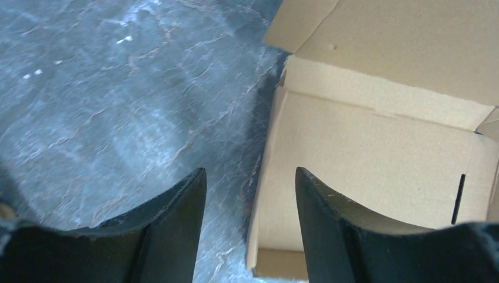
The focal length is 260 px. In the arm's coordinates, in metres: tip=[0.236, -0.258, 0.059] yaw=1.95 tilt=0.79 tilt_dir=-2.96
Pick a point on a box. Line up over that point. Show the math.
Box: at (385, 117)
Going straight down, the gripper lands at: (238, 159)
Error right in the image ~ 0.128 m
Error up in the image ~ 0.031 m
Image right, in the arm's axes = (cos(yaw), sin(yaw)) = (cos(1.95), sin(1.95)) = (-0.370, 0.929)
Image up, in the arm's axes = (-sin(yaw), cos(yaw)) = (-0.929, -0.370)
Move = error right * image right + error up * image up = 0.128 * (-0.370, 0.929) + 0.031 * (-0.929, -0.370) = (-0.076, 0.107) m
New position = tip + move = (0.236, -0.258) + (-0.076, 0.107) = (0.160, -0.151) m
Length of the move = sqrt((-0.076)**2 + 0.107**2) = 0.131 m
Lined up before moving (within 0.02 m)? 0.131 >= 0.02, so no
